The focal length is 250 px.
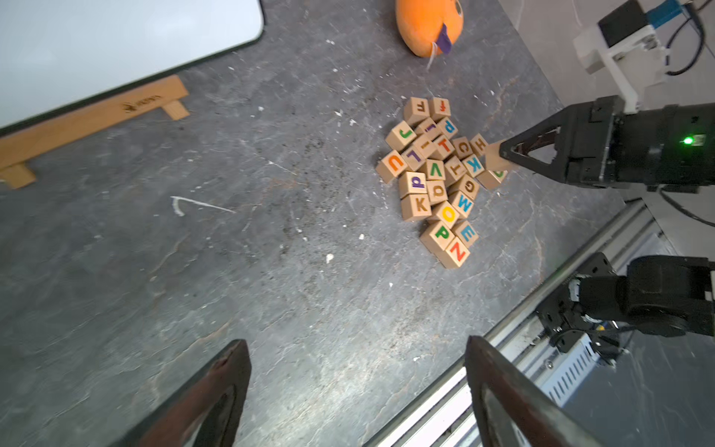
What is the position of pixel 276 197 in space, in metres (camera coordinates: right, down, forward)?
(-0.103, -0.021, 0.324)

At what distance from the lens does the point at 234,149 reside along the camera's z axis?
1.066 ft

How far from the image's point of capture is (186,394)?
0.071 meters

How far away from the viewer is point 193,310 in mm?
269

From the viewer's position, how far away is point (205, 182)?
0.998 ft

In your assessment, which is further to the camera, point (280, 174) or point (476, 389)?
point (280, 174)

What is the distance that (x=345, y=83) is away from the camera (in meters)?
0.403

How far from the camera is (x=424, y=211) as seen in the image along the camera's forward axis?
34.8 centimetres

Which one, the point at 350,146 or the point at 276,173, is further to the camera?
the point at 350,146

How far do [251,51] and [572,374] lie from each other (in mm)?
662

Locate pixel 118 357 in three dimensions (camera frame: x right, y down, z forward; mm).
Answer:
(-231, 130, 242)

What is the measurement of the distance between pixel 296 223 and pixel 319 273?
2.63 inches

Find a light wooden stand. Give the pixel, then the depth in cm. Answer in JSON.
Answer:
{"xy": [89, 120], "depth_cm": 23.9}

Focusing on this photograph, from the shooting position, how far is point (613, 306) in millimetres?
357

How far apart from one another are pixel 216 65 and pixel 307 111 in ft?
0.444

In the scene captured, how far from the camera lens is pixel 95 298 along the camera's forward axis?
0.813 feet

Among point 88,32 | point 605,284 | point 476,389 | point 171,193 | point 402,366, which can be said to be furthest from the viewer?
point 605,284

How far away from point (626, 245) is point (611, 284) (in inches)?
7.93
